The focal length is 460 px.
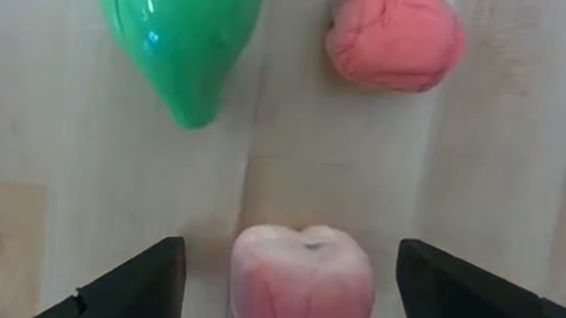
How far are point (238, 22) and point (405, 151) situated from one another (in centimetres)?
5.7

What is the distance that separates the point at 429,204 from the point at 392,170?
0.015 meters

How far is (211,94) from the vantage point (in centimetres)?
8.8

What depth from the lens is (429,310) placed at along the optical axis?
0.091 m

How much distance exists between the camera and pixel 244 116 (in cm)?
10.7

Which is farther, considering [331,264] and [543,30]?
[543,30]

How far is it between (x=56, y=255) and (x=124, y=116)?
0.035 metres

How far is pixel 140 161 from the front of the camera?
4.00 inches

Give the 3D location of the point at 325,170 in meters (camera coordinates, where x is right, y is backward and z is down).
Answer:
(0.010, -0.114, 0.003)

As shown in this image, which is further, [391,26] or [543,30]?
[543,30]

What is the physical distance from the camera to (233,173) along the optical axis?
108 mm

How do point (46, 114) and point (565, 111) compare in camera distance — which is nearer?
point (46, 114)

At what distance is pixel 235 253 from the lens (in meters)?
0.102

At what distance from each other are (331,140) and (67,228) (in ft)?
0.211

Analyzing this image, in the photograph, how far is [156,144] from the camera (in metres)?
0.102

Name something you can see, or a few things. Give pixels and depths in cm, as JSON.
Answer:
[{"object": "green pod", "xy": [186, 3], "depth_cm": 7.8}]

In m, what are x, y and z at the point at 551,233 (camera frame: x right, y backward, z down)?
(0.076, -0.135, 0.021)

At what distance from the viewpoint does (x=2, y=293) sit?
0.097m
